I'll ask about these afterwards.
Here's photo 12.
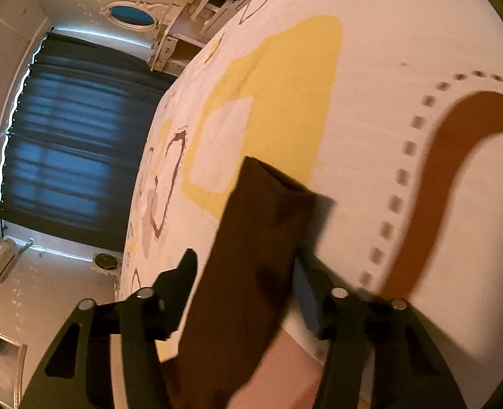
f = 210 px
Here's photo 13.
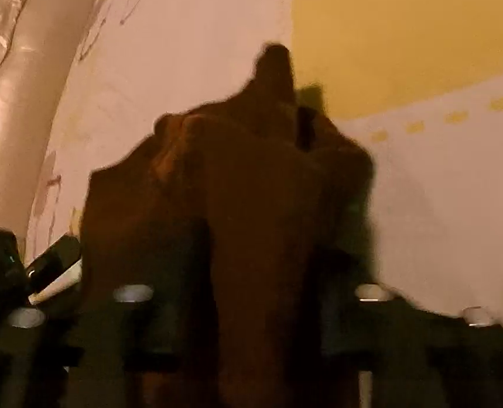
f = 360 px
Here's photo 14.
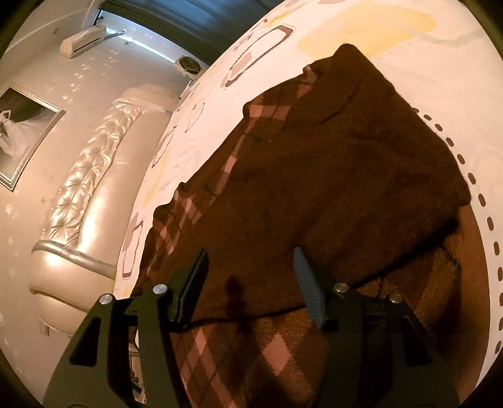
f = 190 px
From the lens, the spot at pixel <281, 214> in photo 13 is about 10 centimetres away.
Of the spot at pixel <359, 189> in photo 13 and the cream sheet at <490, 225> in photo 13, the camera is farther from the spot at pixel <359, 189> in photo 13.
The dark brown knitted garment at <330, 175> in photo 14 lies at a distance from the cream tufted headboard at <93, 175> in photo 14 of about 132 centimetres.
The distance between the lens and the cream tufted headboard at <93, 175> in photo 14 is 91 centimetres.
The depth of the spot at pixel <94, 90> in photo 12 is 199 centimetres.
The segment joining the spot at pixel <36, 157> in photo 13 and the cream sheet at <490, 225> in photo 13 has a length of 117 centimetres.
